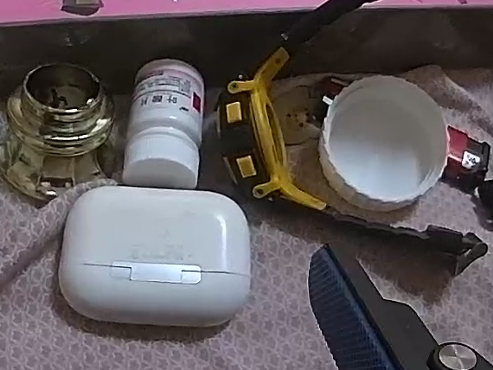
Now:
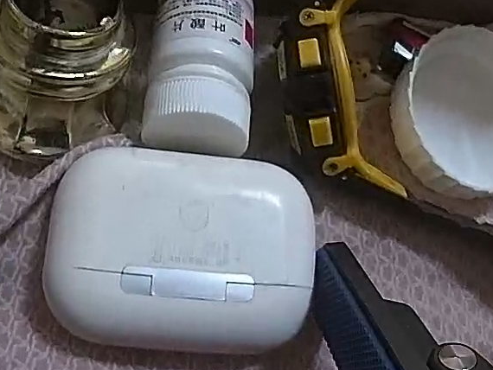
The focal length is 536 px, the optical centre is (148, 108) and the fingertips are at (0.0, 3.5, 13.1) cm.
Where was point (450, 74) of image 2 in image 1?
[367, 115]
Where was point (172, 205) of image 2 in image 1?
[143, 221]
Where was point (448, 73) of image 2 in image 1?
[366, 114]
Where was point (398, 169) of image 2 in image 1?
[326, 191]
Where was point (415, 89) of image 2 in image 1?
[333, 130]
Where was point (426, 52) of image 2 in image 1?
[342, 101]
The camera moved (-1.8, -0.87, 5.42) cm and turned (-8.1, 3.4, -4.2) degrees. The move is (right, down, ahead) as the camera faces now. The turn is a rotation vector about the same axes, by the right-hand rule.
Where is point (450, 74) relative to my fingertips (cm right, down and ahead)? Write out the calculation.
In image 1: (367, 115)
Lens distortion: too large to triangulate
Estimated depth ≈ 14.2 cm
Right of the camera ≈ 9.1 cm
Down from the camera ≈ -1.0 cm
Offset = (right, down, depth) − fingertips = (9.1, -1.0, 14.2) − (0.0, 3.5, 13.1) = (9.1, -4.5, 1.1) cm
Would closing now pinch that exact spot? no
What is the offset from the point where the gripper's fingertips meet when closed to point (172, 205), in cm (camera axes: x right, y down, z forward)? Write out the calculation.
In image 1: (143, 221)
Lens distortion: small
Corrected for the turn = (143, 221) rotated by (8.1, -3.4, 4.2) degrees = (106, 142)
Shift in x = 106 − 172 = -66 px
Pixels from centre = 106 − 148 = -42 px
Depth = (focal length × move right − pixels from centre × move ahead) / shift = (536 × (-1.8) − (-42) × 5.42) / (-66) = (-964.8 − (-227.64)) / (-66) = -737.16 / (-66) = 11.2 cm
Right of the camera = (x − centre x) × depth / focal length = (172 − 148) × 11.2 / 536 = 0.5 cm
Down from the camera = (y − centre y) × depth / focal length = (205 − 108) × 11.2 / 536 = 2.0 cm
Offset = (right, down, depth) − fingertips = (0.5, 2.0, 11.2) − (0.0, 3.5, 13.1) = (0.5, -1.5, -1.9) cm
Would closing now pinch that exact spot? no
